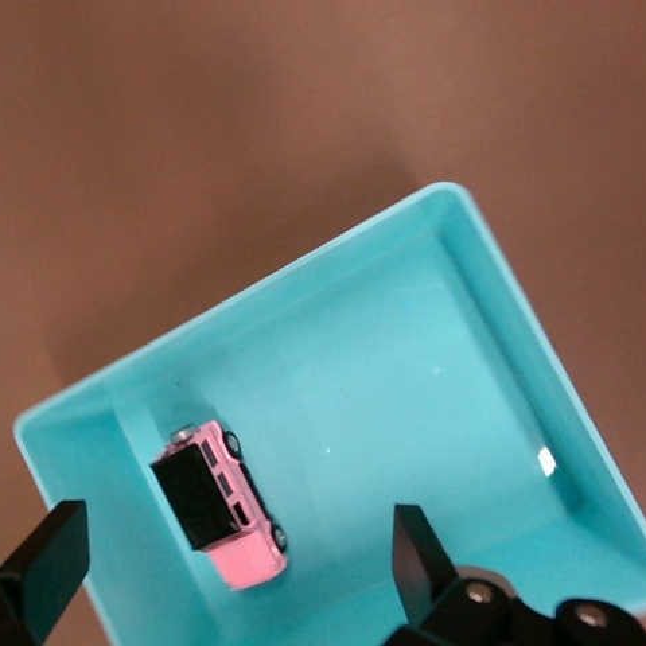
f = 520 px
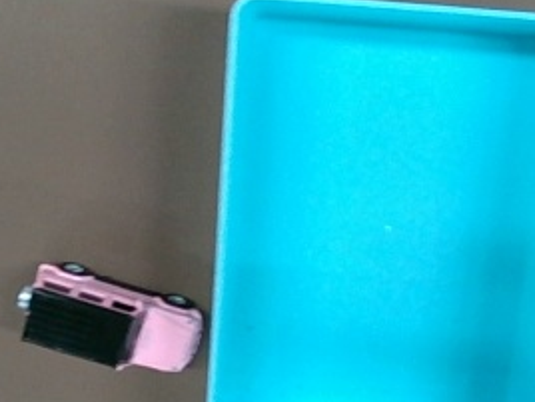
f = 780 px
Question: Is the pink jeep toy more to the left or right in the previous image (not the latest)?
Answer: left

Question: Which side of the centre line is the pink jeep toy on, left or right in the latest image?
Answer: left

